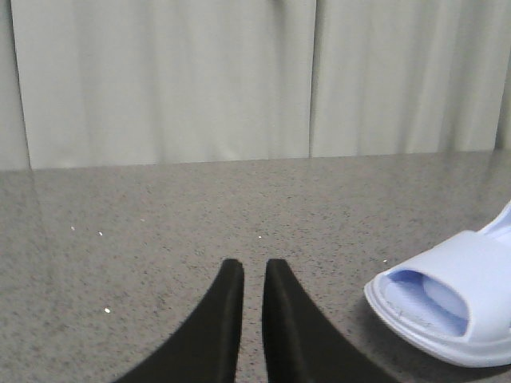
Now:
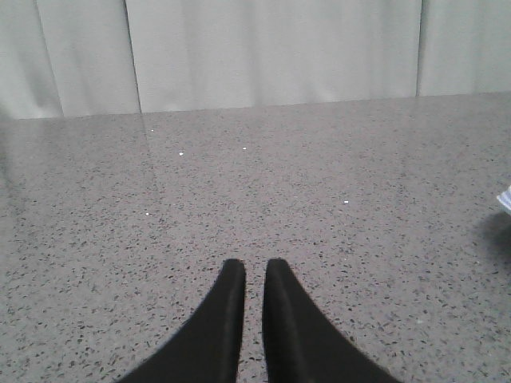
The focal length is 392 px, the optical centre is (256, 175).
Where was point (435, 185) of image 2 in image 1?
[318, 262]
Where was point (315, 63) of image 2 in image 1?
[218, 124]
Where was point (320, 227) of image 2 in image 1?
hidden
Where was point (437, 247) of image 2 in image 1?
hidden
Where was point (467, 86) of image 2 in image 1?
[351, 149]
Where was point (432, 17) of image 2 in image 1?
[321, 89]
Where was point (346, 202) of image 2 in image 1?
hidden
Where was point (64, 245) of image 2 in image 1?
out of view
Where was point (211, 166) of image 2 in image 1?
[105, 241]
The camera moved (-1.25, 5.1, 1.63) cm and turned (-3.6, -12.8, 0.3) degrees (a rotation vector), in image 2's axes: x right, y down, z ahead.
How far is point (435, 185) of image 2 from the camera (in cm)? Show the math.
Match in image 1: (318, 262)
Lens distortion: small
Without the rotation = (318, 262) rotated by (3.6, 12.8, -0.3) degrees = (412, 240)
Disparity in y = 240 - 185 = 55 px
Pixels from centre = 240 - 175 = 65 px
Depth = (focal length * move down - pixels from centre * move ahead) / disparity = (392 * 5.1 - 65 * 1.63) / 55 = (1999.2 - 105.95) / 55 = 1893.25 / 55 = 34.4 cm
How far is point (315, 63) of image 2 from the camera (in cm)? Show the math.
Match in image 1: (218, 124)
Lens distortion: small
Without the rotation = (218, 124) rotated by (3.6, 12.8, -0.3) degrees = (306, 98)
Disparity in y = 98 - 63 = 35 px
Pixels from centre = 98 - 175 = -77 px
Depth = (focal length * move down - pixels from centre * move ahead) / disparity = (392 * 5.1 - (-77) * 1.63) / 35 = (1999.2 - (-125.51)) / 35 = 2124.71 / 35 = 60.7 cm
